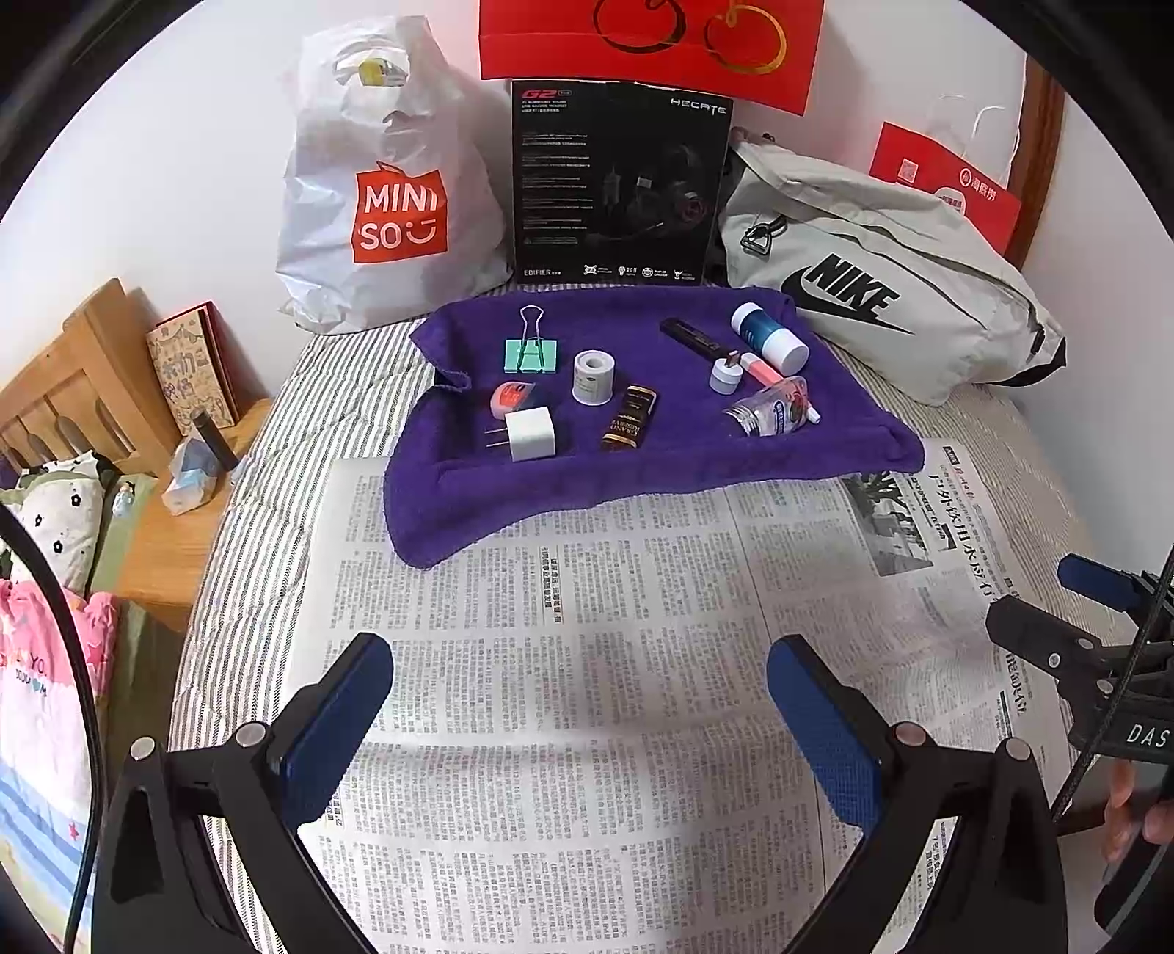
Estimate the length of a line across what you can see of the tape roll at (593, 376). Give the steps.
Actual size ≈ 4.3 cm
Edges: (592, 407), (595, 349)
Size in pixels = √((595 - 592)² + (407 - 349)²) = 58 px
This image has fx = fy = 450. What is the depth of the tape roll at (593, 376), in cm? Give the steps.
Distance = focal length × actual size / size in pixels = 450 × 4.3 / 58 = 33.4 cm
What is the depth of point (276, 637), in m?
0.22
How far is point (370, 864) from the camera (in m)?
0.15
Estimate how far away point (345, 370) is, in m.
0.36
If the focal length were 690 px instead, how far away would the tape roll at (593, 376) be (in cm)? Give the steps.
Distance = focal length × actual size / size in pixels = 690 × 4.3 / 58 = 51.2 cm
